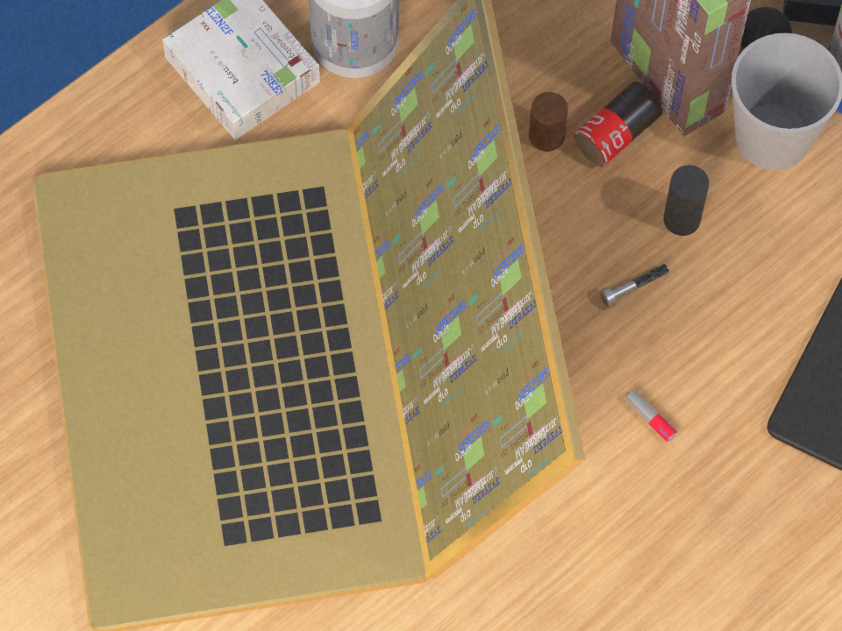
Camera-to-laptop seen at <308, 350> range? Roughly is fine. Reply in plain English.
From the viewpoint of this photo, the laptop seen at <308, 350> is 2.0 m away.
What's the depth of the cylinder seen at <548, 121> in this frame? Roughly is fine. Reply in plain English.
The camera sees the cylinder seen at <548, 121> at a depth of 2.1 m.
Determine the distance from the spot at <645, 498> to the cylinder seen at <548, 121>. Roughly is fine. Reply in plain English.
The distance separating the spot at <645, 498> and the cylinder seen at <548, 121> is roughly 0.3 m.
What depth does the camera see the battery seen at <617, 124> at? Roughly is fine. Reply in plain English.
The range from the camera to the battery seen at <617, 124> is 2.1 m.
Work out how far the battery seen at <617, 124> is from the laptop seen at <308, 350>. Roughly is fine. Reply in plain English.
distance from the battery seen at <617, 124> to the laptop seen at <308, 350> is roughly 0.3 m
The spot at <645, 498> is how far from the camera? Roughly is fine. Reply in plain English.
In this image, the depth of the spot at <645, 498> is roughly 2.0 m.
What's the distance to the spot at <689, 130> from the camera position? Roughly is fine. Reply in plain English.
In camera coordinates, the spot at <689, 130> has a depth of 2.1 m.
